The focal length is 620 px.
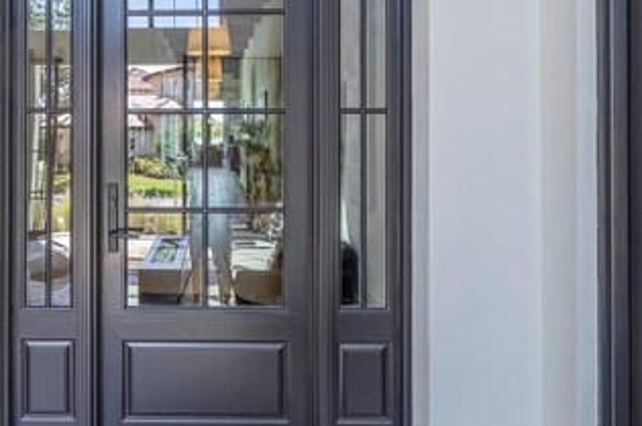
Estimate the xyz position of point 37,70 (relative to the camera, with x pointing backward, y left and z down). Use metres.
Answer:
(-1.95, 0.97, -0.48)

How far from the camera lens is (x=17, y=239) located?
201 cm

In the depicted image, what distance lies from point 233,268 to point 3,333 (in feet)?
2.69

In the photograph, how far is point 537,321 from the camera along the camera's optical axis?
7.40 ft

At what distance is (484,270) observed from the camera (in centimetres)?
221

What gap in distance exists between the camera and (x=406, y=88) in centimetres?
217

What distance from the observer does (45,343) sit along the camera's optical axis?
206 cm

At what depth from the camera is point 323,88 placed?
82.8 inches

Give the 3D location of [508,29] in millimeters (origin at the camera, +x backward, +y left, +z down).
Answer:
(-2139, -595, -607)

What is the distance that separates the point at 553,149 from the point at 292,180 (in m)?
0.81

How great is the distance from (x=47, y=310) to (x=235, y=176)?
80 centimetres

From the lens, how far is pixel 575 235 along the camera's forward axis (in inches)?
80.1

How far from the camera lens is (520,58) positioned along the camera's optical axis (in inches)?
84.8

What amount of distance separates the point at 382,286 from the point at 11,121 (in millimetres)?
1394

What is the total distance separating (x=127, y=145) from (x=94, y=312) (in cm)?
59

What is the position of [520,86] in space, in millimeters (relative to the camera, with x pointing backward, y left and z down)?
(-2162, -630, -421)

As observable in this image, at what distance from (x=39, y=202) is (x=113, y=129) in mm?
358

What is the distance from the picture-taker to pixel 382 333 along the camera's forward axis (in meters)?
2.26
